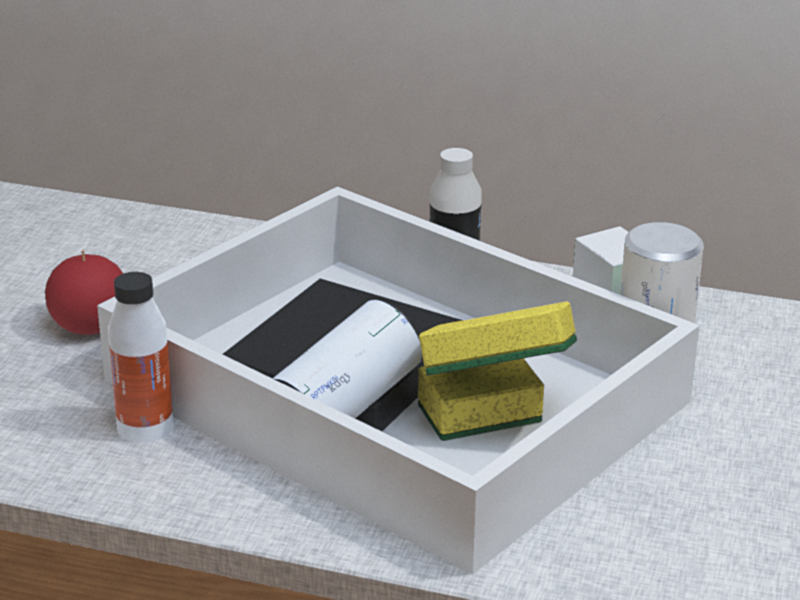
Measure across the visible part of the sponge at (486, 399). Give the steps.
Physical span ≈ 10.4 cm
Opposite edges: (418, 404), (543, 395)
Apparent span = sqrt((543 - 418)^2 + (404 - 395)^2) = 125 px
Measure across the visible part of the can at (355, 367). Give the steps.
Physical span ≈ 6.4 cm
Opposite edges: (329, 334), (379, 396)
Apparent span = sqrt((379 - 329)^2 + (396 - 334)^2) = 80 px
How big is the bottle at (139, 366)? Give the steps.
Physical span ≈ 14.3 cm
Opposite edges: (132, 272), (146, 442)
Apparent span = sqrt((146 - 132)^2 + (442 - 272)^2) = 171 px
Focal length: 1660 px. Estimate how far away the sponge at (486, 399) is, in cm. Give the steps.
Depth = focal length * physical span / apparent span = 1660 * 10.4 / 125 = 138.1 cm
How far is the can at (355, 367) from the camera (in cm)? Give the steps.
Depth = focal length * physical span / apparent span = 1660 * 6.4 / 80 = 132.8 cm
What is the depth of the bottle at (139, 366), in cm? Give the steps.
Depth = focal length * physical span / apparent span = 1660 * 14.3 / 171 = 138.8 cm
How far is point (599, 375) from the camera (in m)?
1.431
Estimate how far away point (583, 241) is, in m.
1.536
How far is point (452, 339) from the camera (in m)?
1.296
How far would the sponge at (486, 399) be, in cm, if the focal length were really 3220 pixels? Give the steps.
Depth = focal length * physical span / apparent span = 3220 * 10.4 / 125 = 267.9 cm
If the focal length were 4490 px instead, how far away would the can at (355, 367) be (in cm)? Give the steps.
Depth = focal length * physical span / apparent span = 4490 * 6.4 / 80 = 359.2 cm
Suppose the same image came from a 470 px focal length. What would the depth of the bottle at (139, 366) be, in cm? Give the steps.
Depth = focal length * physical span / apparent span = 470 * 14.3 / 171 = 39.3 cm
